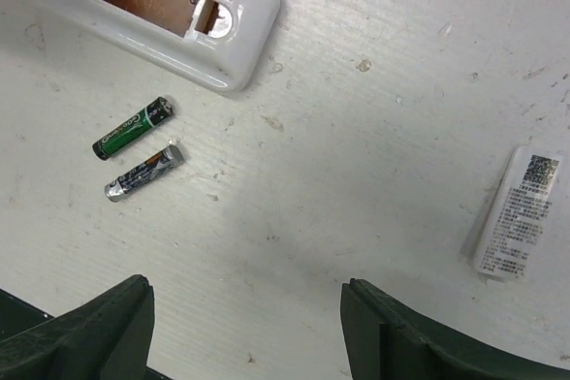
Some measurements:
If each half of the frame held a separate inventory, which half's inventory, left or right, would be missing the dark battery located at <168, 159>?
right
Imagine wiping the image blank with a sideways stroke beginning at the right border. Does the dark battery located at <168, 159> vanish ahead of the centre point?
no
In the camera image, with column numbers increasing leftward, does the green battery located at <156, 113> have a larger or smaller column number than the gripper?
larger
